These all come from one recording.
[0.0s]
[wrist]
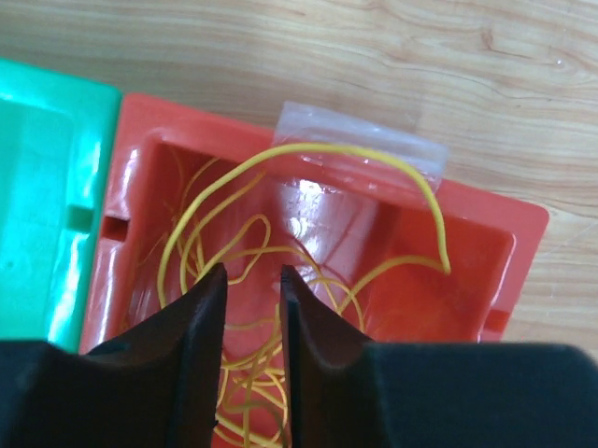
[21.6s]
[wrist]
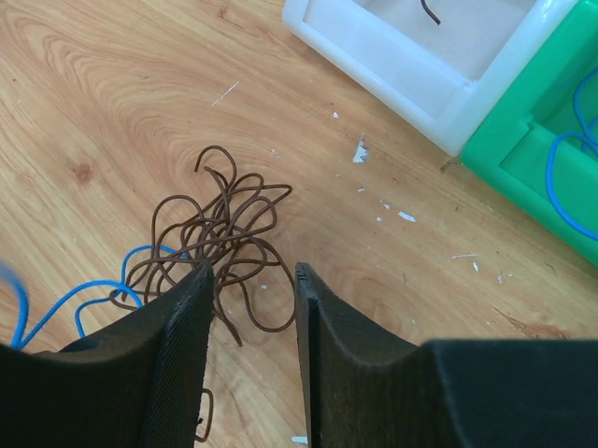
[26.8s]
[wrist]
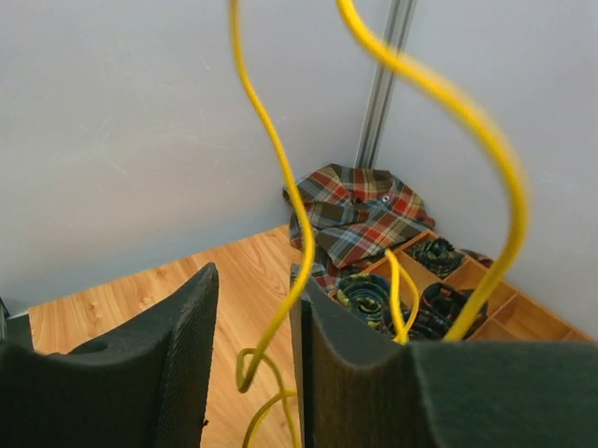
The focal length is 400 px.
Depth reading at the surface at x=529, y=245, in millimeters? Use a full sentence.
The surface at x=529, y=245 sits 652 millimetres from the camera.
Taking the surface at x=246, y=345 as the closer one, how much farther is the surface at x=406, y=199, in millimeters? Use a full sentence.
The camera's distance to the surface at x=406, y=199 is greater than its distance to the surface at x=246, y=345 by 218 millimetres.
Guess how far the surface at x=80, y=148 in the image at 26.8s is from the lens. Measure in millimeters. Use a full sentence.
The surface at x=80, y=148 in the image at 26.8s is at a depth of 545 millimetres.
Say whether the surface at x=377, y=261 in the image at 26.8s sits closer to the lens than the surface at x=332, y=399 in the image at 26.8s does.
no
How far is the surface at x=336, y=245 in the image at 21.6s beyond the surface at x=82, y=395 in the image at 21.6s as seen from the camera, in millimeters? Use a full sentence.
Behind the surface at x=82, y=395 in the image at 21.6s, at a greater camera distance, sits the surface at x=336, y=245 in the image at 21.6s, by 156 millimetres.
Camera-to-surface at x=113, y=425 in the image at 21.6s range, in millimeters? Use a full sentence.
From where the picture was taken, the surface at x=113, y=425 in the image at 21.6s is about 57 millimetres away.
